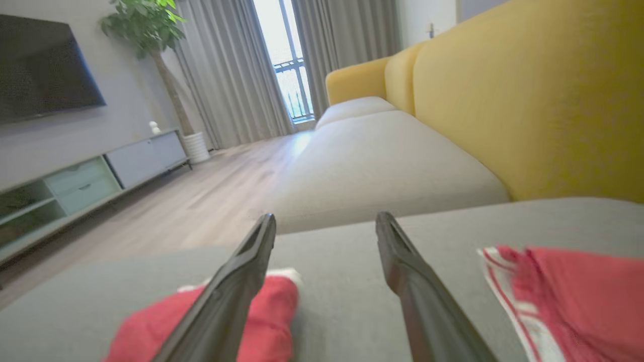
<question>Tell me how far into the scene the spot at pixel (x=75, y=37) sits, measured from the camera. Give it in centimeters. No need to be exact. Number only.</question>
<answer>208</answer>
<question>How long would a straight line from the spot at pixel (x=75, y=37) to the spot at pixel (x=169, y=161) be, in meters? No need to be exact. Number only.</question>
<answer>1.31</answer>
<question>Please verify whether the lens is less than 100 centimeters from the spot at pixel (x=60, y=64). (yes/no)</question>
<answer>No.</answer>
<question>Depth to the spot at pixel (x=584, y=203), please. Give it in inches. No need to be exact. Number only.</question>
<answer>13</answer>
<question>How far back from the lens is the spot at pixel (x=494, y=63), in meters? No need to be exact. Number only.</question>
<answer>0.53</answer>
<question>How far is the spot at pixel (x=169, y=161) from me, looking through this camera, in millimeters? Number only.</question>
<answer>2580</answer>
